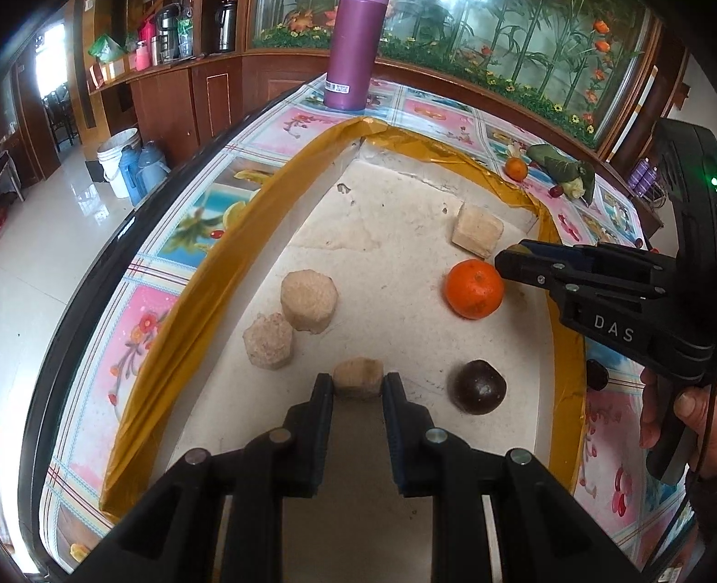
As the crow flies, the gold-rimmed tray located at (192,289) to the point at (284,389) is 0.06 m.
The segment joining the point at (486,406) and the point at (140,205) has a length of 0.28 m.
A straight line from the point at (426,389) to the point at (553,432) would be 0.08 m long.
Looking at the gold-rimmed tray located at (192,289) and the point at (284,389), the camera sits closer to the gold-rimmed tray located at (192,289).
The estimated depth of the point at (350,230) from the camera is 0.18 m.
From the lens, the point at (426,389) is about 0.13 m away.
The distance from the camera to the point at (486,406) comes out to 0.12 m.
